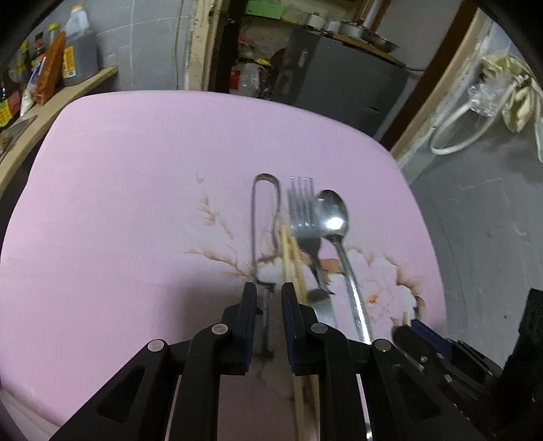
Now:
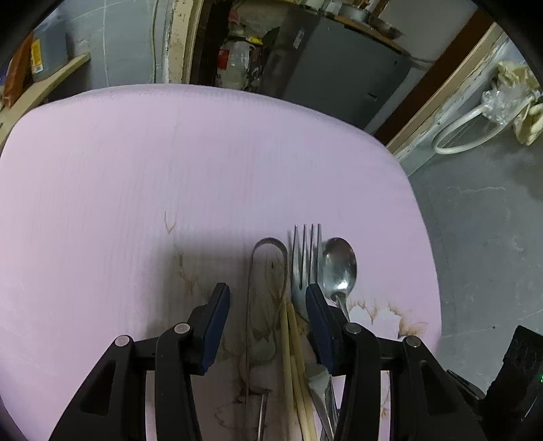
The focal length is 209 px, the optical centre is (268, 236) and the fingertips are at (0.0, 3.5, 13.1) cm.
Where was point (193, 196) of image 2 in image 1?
[218, 161]
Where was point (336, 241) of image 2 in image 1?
[329, 193]
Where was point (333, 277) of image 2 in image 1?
[328, 220]
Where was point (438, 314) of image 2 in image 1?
[437, 273]
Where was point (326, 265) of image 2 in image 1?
[321, 210]
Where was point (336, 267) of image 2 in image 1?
[330, 212]
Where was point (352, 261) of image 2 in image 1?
[344, 209]
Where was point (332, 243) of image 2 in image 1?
[325, 193]
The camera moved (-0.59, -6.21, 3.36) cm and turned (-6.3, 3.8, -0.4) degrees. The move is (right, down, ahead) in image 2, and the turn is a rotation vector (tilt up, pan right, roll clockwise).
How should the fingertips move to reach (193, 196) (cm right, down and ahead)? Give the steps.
Same point in image 1: (218, 161)
Lens distortion: too large to triangulate
Estimated depth ~ 13.6 cm
Right of the camera ~ -5.2 cm
Down from the camera ~ -2.7 cm
Offset = (right, down, depth) - fingertips = (-5.2, -2.7, 13.6) - (0.0, 3.5, 13.1) = (-5.2, -6.2, 0.5) cm
Is that point where the fingertips would close? no
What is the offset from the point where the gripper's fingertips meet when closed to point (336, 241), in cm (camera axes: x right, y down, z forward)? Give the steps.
Same point in image 1: (329, 193)
Lens distortion: small
Corrected for the turn = (329, 193) rotated by (6.3, -3.8, 0.4) degrees = (316, 170)
Shift in y = 170 - 241 = -71 px
Pixels from centre = 170 - 236 = -66 px
Depth = (focal length * move down - pixels from centre * move ahead) / shift = (209 * (-6.21) - (-66) * 3.36) / (-71) = (-1297.89 - (-221.76)) / (-71) = -1076.13 / (-71) = 15.2 cm
Right of the camera ~ 5.1 cm
Down from the camera ~ 0.4 cm
Offset = (right, down, depth) - fingertips = (5.1, 0.4, 15.2) - (0.0, 3.5, 13.1) = (5.1, -3.1, 2.1) cm
Is that point where the fingertips would close? no
